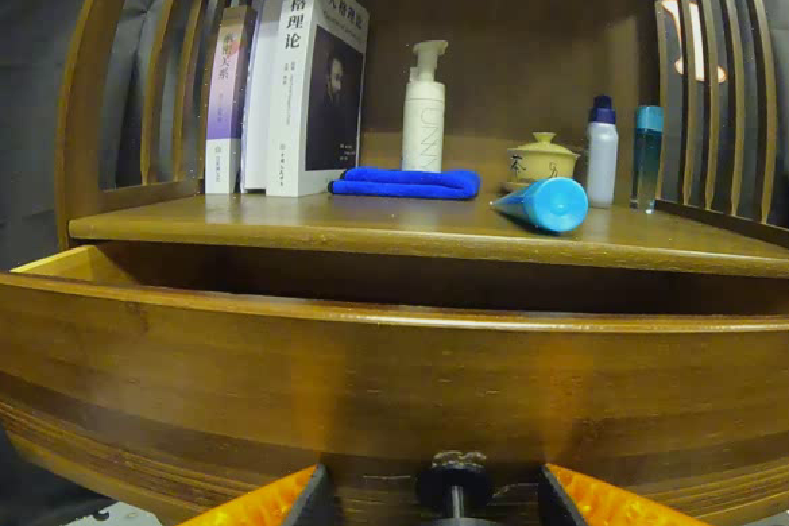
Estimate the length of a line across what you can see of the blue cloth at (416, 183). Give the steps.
Physical size ≈ 14.1 cm
Edges: (333, 181), (479, 185)
Size in pixels = √((479 − 333)² + (185 − 181)²) = 146 px
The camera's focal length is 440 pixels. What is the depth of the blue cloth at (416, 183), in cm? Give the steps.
Distance from the camera = focal length × physical size / size in pixels = 440 × 14.1 / 146 = 42.5 cm
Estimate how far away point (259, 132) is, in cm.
38.1
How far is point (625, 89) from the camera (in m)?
0.51
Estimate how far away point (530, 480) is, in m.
0.14
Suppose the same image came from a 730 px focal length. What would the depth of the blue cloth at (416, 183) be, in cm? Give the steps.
Distance from the camera = focal length × physical size / size in pixels = 730 × 14.1 / 146 = 70.5 cm
